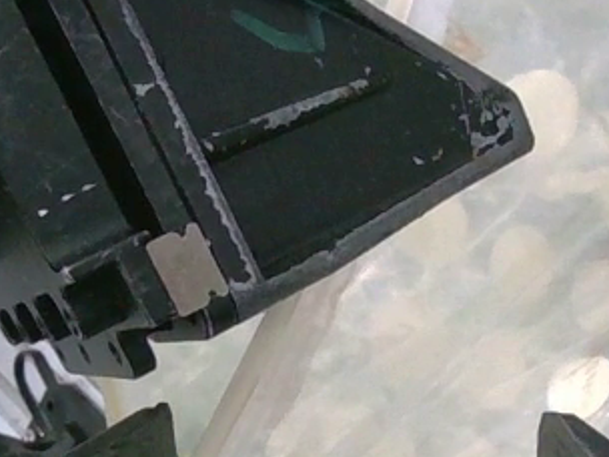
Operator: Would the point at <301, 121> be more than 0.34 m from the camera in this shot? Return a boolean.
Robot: false
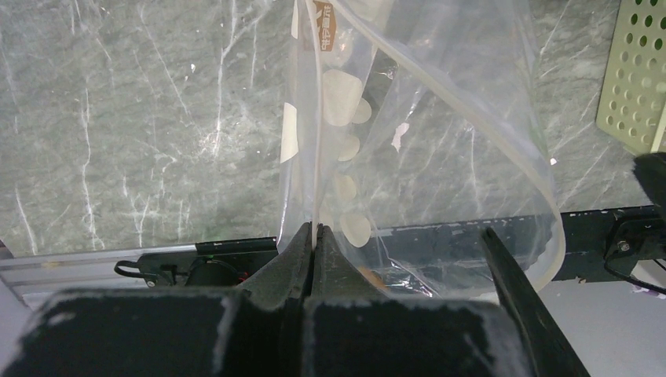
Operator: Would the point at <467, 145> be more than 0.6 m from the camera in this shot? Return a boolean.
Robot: false
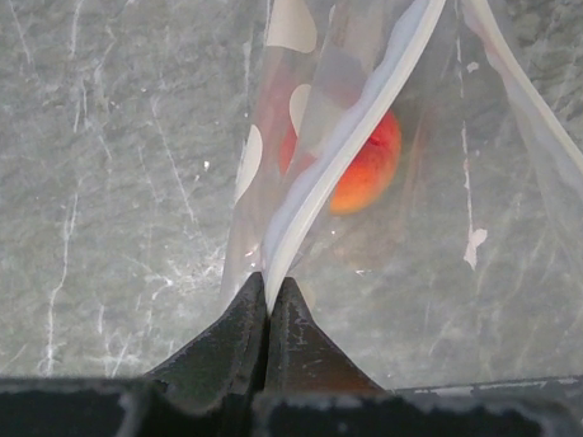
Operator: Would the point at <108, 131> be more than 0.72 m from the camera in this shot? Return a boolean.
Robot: false
